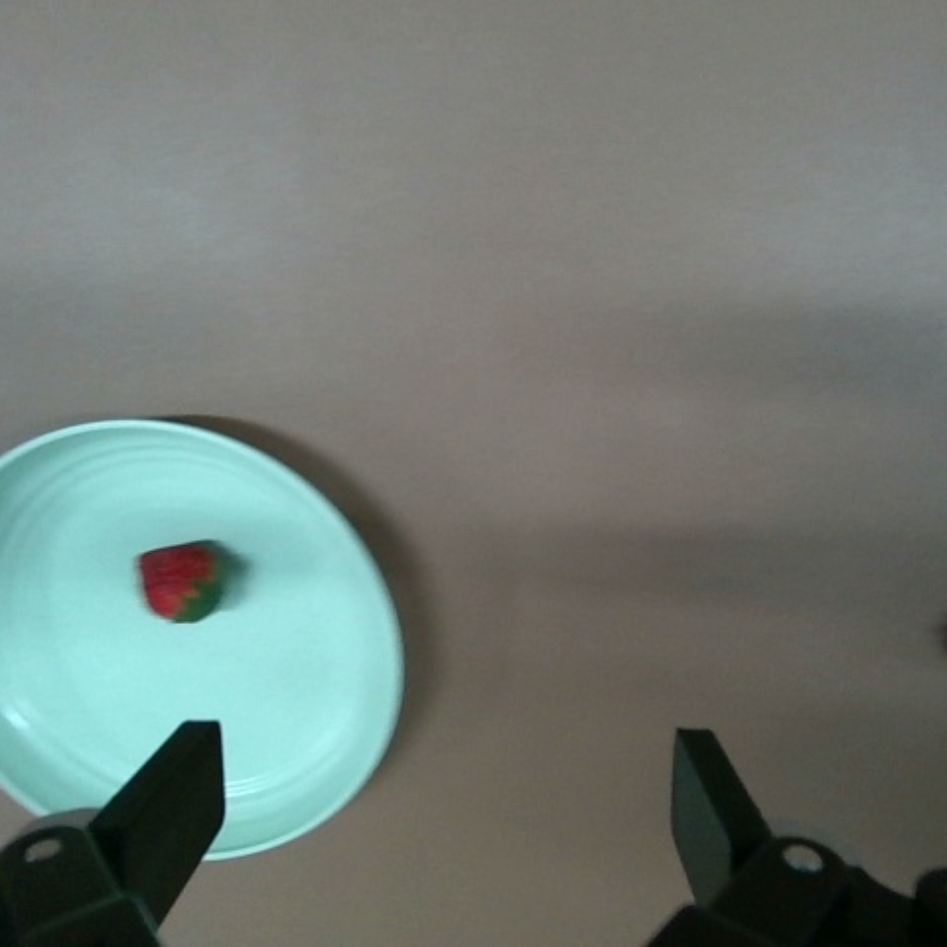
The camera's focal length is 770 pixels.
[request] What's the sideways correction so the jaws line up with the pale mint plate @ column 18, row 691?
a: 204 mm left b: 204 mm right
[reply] a
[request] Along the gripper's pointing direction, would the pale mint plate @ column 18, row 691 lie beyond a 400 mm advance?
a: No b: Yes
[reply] a
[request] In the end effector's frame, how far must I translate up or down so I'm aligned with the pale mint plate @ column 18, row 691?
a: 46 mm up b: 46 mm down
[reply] b
